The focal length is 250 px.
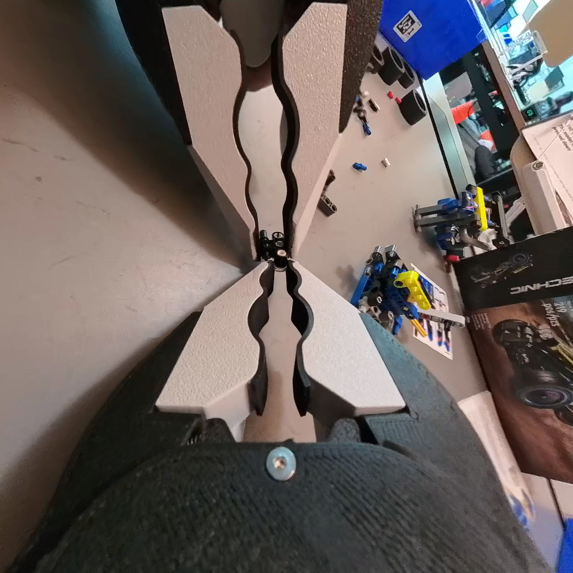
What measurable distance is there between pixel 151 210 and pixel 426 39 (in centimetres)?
60.4

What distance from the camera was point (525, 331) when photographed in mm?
291

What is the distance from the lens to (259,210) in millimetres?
170

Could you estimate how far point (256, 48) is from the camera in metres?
0.119

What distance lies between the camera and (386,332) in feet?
0.286

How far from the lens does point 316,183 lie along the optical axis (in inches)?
4.79

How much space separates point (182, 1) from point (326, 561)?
0.153m

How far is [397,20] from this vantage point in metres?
0.420

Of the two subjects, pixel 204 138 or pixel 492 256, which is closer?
pixel 204 138

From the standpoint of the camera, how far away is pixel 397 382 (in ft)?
0.230

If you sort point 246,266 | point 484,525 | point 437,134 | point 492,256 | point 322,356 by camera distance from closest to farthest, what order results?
point 484,525 → point 322,356 → point 246,266 → point 492,256 → point 437,134

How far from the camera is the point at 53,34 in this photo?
11.7cm

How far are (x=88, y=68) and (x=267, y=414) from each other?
0.198 m

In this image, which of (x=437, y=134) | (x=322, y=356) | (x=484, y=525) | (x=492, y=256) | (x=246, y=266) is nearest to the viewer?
(x=484, y=525)

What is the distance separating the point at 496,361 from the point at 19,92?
45.4 centimetres

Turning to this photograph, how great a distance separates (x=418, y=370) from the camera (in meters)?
0.074

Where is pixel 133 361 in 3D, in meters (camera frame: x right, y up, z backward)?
(-0.064, -0.031, -0.105)

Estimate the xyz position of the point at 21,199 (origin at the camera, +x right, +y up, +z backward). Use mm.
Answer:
(-103, 34, -95)

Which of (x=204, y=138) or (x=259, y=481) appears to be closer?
(x=259, y=481)

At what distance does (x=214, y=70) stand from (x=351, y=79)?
5.5cm

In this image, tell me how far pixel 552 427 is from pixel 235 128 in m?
0.412

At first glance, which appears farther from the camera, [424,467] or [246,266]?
[246,266]

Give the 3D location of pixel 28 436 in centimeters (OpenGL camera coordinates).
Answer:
(-8.6, -4.9, -8.2)
